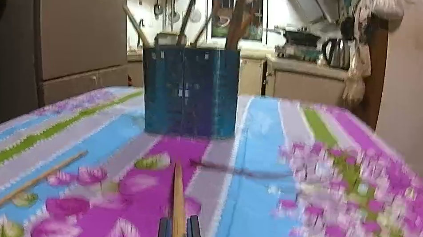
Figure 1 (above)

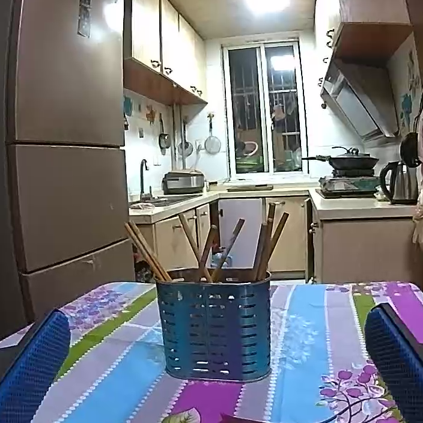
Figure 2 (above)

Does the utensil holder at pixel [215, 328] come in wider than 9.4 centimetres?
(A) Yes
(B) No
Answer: A
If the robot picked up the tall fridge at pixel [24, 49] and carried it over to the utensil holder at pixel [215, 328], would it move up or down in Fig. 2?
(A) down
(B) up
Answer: A
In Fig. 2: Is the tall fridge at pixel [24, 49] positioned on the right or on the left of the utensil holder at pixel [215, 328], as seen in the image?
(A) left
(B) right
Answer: A
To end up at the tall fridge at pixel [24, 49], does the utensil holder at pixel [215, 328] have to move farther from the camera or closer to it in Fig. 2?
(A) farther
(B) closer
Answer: A
